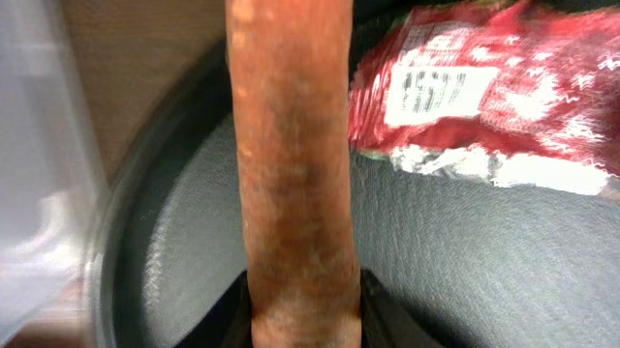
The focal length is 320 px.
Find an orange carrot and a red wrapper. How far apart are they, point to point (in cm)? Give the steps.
Orange carrot: at (292, 164), depth: about 7.3 cm
Red wrapper: at (484, 88), depth: about 9.3 cm
Gap in the image plane: about 6.1 cm
Depth gap = 9.3 - 7.3 = 2.0 cm
Distance = sqrt(gap in the image plane^2 + depth gap^2) = sqrt(6.1^2 + 2.0^2) = 6.4 cm
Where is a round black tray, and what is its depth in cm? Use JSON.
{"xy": [465, 261], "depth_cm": 13.9}
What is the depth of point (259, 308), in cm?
8.1
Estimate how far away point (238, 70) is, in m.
0.072
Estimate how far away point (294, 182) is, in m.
0.074
